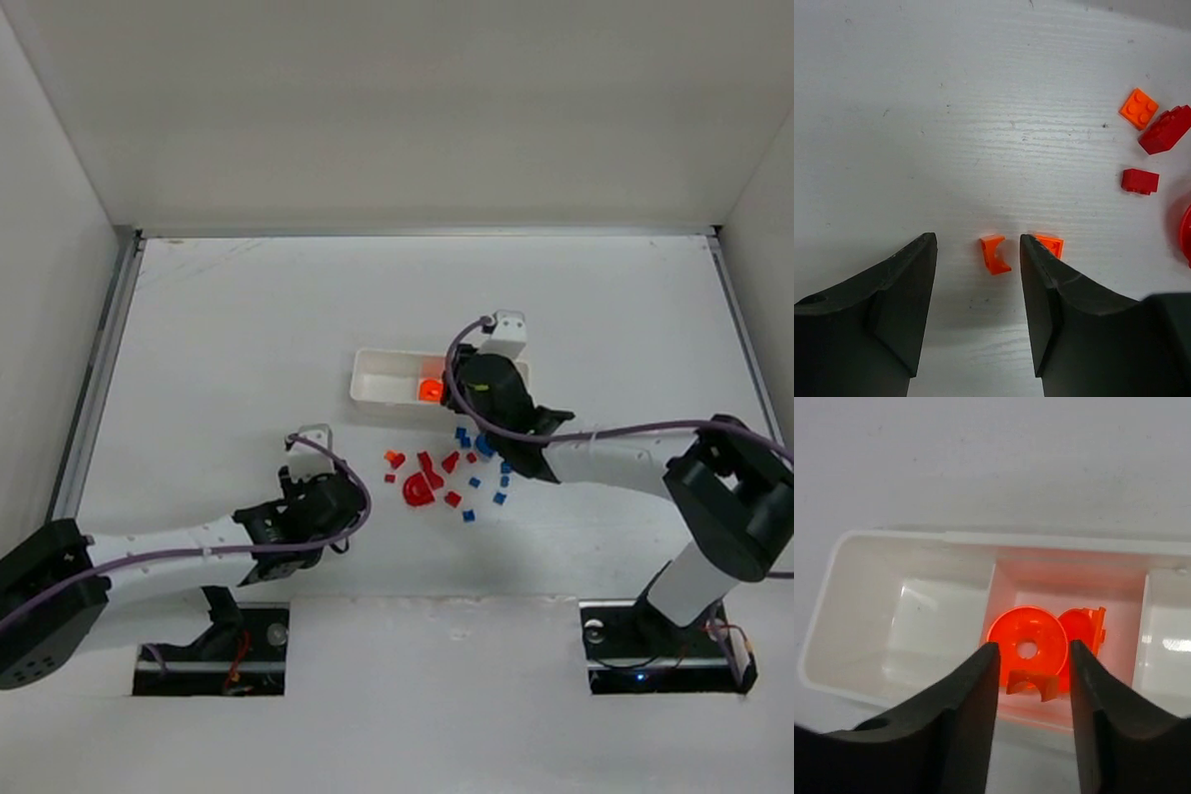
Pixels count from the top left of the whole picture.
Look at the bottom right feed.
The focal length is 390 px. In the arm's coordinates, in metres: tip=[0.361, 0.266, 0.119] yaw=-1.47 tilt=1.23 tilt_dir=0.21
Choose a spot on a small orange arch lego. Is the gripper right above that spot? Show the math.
Small orange arch lego: pixel (1031, 682)
Spot straight below the gripper: (1087, 679)
Offset right in the picture ≈ -0.027 m
Offset up in the picture ≈ -0.003 m
Picture right, in the arm's axes = (cos(yaw), sin(yaw)) = (cos(-1.47), sin(-1.47)) = (0.101, -0.995)
Picture up, in the arm's axes = (-sin(yaw), cos(yaw)) = (0.995, 0.101)
Move = offset right × picture right + offset up × picture up = -0.027 × (0.101, -0.995) + (-0.003) × (0.995, 0.101) = (-0.006, 0.027) m
Target = tip + move = (0.361, 0.266) + (-0.006, 0.027) = (0.355, 0.293) m
Distance to move = √((-0.006)² + 0.027²) = 0.028 m
Lined up (within 0.02 m)? 0.028 ≥ 0.02, so no
